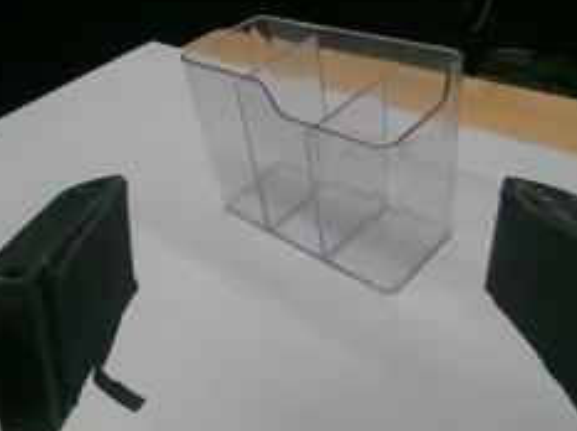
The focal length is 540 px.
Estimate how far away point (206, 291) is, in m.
0.282
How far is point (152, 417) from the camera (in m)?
0.230
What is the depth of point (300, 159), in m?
0.247
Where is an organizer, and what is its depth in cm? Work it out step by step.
Pixel: (293, 82)
Edge pixels: (203, 131), (454, 177)
Span in pixels = sqrt((454 - 203)^2 + (177 - 131)^2) = 255 px
Actual span: about 13.2 cm
Distance from the camera = focal length * actual span / span in pixels = 540 * 13.2 / 255 = 28.0 cm
